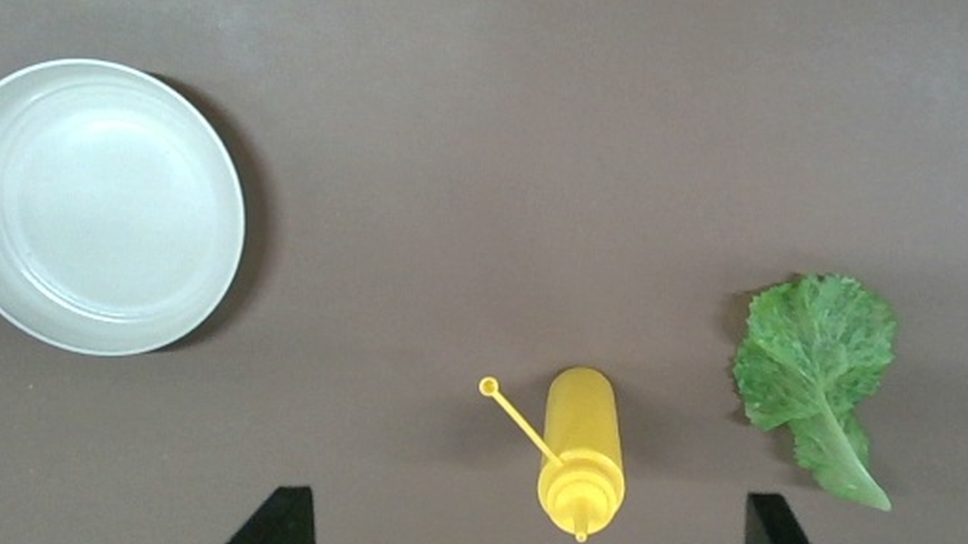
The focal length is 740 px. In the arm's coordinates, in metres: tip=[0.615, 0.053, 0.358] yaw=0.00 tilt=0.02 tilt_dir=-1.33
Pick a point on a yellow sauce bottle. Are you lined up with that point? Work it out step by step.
Yellow sauce bottle: pixel (582, 484)
Where the gripper would land: (562, 259)
Offset right in the image ≈ 0.011 m
Offset up in the image ≈ -0.098 m
Image right, in the arm's axes = (cos(yaw), sin(yaw)) = (cos(0.00), sin(0.00)) = (1.000, 0.000)
Image up, in the arm's axes = (-sin(yaw), cos(yaw)) = (0.000, 1.000)
Move = offset right * image right + offset up * image up = 0.011 * (1.000, 0.000) + (-0.098) * (0.000, 1.000) = (0.011, -0.098) m
Target = tip + move = (0.615, 0.053) + (0.011, -0.098) = (0.626, -0.045) m
Distance to move = sqrt(0.011^2 + (-0.098)^2) = 0.099 m
Lined up (within 0.02 m)? 0.099 >= 0.02, so no
